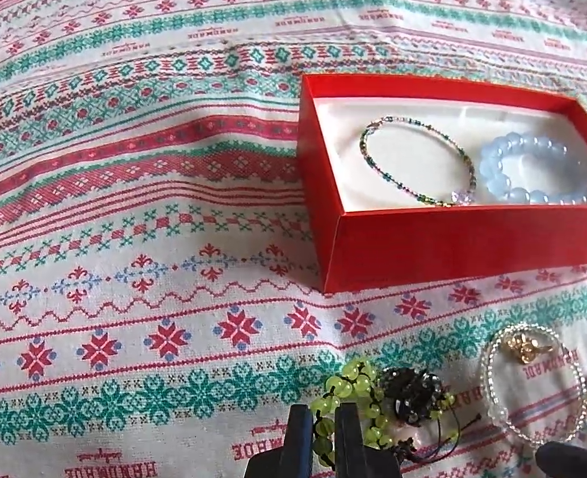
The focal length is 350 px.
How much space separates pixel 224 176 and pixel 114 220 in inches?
2.47

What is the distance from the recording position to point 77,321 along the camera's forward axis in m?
0.158

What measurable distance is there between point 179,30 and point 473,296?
1.000 ft

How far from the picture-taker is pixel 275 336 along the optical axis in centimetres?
16.6

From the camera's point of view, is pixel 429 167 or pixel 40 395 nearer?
pixel 40 395

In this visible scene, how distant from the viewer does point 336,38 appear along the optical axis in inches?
12.02

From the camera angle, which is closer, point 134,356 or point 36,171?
point 134,356

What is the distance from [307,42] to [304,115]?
0.402 ft

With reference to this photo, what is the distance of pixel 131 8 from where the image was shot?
319 mm

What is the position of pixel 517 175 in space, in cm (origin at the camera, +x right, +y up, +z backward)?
(11.8, 3.8, -20.0)

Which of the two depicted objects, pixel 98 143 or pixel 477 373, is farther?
pixel 98 143

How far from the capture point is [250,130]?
23.8 cm

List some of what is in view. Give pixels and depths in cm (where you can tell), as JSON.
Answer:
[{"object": "blue bead bracelet", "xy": [532, 169]}, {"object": "soft patterned cloth", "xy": [100, 260], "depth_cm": 17.6}, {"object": "red box", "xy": [470, 243], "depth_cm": 17.4}, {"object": "green bead bracelet", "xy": [357, 374]}]

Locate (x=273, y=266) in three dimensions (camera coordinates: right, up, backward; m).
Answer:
(-0.009, -0.012, -0.187)

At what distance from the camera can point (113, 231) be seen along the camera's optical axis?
18.9 centimetres

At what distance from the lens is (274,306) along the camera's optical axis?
17.3cm

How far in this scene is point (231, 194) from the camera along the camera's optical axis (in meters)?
0.218

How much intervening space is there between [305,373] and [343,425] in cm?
5.6
